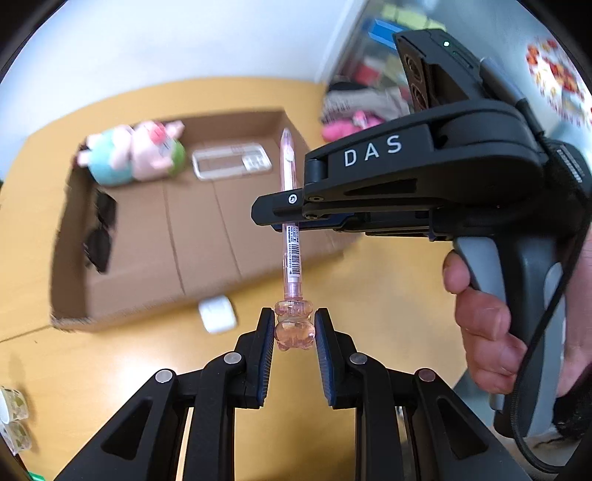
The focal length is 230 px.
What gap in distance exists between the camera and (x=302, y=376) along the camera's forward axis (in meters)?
0.276

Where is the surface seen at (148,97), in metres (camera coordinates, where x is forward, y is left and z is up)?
(0.480, 0.457, 0.495)

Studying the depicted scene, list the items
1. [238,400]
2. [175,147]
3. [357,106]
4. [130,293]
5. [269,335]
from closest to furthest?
[238,400] < [269,335] < [130,293] < [175,147] < [357,106]

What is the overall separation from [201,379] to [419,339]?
0.408m

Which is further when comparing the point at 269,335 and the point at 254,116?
the point at 254,116

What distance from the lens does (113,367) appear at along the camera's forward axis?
0.201 metres

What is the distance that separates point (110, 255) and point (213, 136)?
12.52 inches

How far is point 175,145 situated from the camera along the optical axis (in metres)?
0.322

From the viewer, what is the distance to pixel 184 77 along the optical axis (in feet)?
1.873

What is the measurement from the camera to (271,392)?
10.02 inches

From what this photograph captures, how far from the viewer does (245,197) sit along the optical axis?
38.3 cm

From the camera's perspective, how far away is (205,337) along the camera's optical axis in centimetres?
26.5

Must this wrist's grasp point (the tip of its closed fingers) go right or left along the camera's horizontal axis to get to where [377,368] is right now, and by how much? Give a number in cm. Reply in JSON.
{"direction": "right", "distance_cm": 3.1}

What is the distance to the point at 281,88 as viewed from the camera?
683 mm

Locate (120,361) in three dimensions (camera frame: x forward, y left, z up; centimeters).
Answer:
(20.9, 22.7, -14.1)

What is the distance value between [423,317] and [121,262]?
532mm

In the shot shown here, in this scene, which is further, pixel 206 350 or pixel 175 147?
pixel 175 147

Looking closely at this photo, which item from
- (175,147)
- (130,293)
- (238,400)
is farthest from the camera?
(175,147)

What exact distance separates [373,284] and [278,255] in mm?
175

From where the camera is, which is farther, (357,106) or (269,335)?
(357,106)

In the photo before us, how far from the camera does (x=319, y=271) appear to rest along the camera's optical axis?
36.1cm

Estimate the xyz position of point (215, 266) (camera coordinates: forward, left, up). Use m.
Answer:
(0.311, 0.110, -0.018)

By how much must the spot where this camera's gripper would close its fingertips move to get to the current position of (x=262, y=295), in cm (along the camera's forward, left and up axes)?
(18.6, 4.3, -2.4)

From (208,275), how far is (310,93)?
0.816 m

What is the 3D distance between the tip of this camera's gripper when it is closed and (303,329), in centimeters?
1.2

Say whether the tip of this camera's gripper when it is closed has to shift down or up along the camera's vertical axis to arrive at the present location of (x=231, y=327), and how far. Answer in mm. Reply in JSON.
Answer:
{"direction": "down", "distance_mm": 60}

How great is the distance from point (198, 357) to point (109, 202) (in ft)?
0.950
